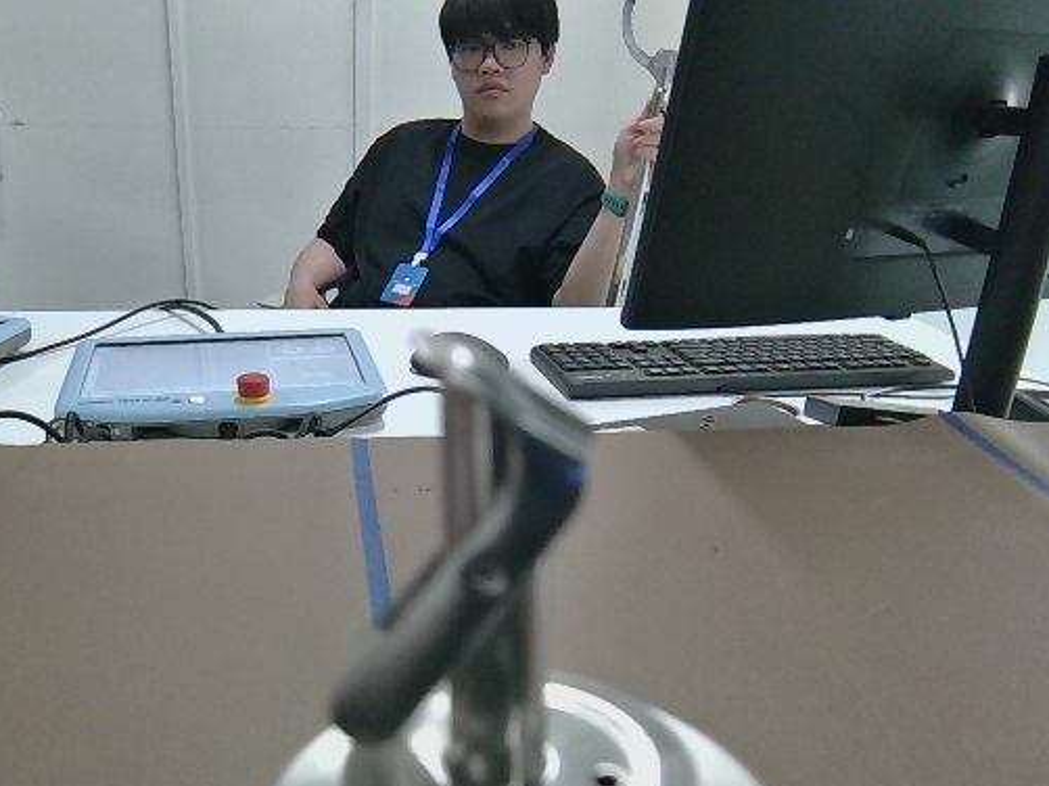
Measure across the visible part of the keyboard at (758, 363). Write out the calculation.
Real span ≈ 43.4 cm
Endpoints: (542, 372), (929, 357)
Span in the image = √((929 - 542)² + (372 - 357)²) = 387 px
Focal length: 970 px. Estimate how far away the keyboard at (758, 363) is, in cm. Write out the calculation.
Distance = focal length · real span / span in the image = 970 · 43.4 / 387 = 108.8 cm
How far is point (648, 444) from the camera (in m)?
0.615
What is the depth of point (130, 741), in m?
0.349
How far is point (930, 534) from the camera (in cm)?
51.6
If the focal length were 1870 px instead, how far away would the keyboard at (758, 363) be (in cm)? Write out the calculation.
Distance = focal length · real span / span in the image = 1870 · 43.4 / 387 = 209.7 cm
